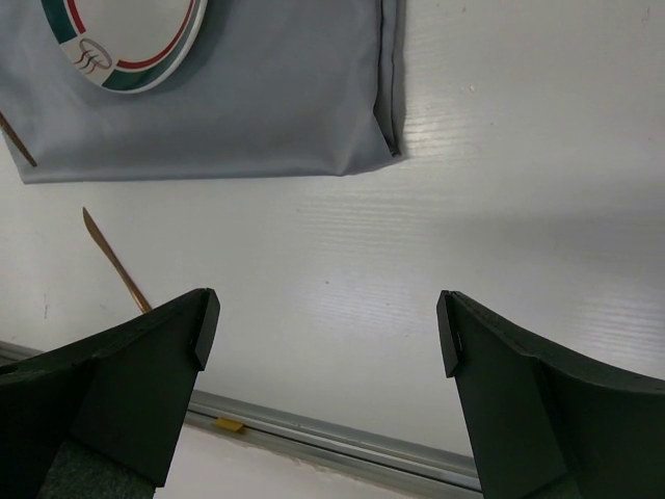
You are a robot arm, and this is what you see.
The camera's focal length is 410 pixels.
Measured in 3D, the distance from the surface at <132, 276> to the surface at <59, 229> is 4.9 in.
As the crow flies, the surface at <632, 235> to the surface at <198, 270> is 13.6 in.
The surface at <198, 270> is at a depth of 15.5 in.
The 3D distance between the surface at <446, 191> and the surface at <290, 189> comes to 4.8 in.
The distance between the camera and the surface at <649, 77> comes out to 8.4 in.
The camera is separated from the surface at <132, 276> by 17.3 in.
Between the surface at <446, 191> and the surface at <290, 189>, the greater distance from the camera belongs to the surface at <290, 189>.
